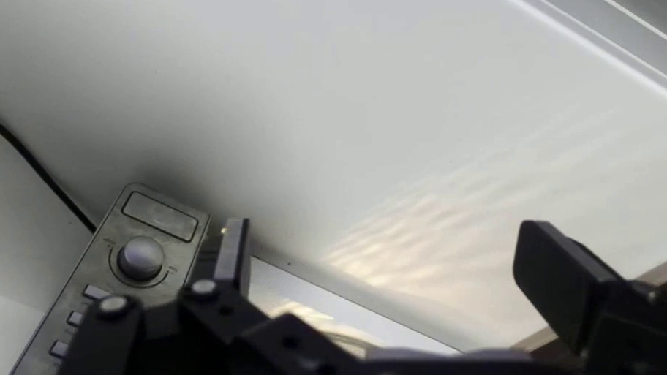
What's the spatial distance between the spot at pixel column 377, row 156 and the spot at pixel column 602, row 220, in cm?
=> 18.7 centimeters.
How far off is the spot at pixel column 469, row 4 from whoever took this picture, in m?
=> 0.314 meters.
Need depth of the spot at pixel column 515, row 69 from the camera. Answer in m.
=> 0.341 meters.
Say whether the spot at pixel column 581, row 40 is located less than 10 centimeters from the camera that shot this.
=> No.
